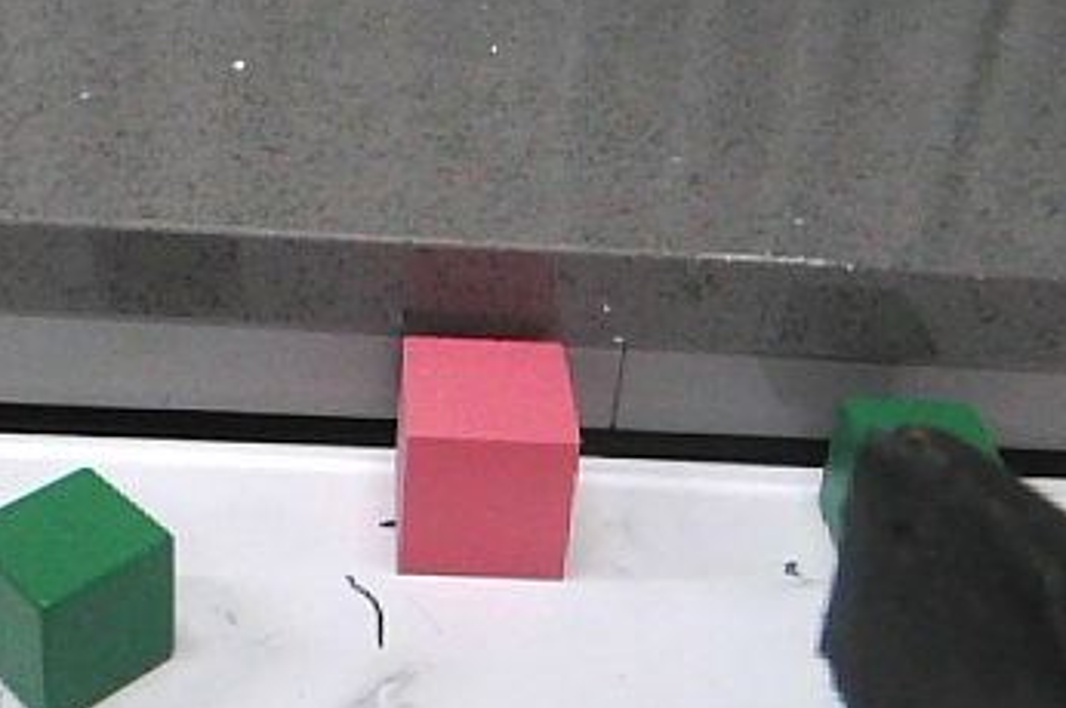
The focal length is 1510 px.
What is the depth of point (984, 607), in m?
0.089
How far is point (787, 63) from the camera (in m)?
0.729
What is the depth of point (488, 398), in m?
0.527
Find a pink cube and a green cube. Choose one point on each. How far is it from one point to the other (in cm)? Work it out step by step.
Pink cube: at (488, 438), depth: about 50.7 cm
Green cube: at (69, 571), depth: about 45.3 cm
Offset in the image plane: about 13.2 cm
Depth offset = 50.7 - 45.3 = 5.4 cm
Straight-line distance = sqrt(offset in the image plane^2 + depth offset^2) = sqrt(13.2^2 + 5.4^2) = 14.3 cm
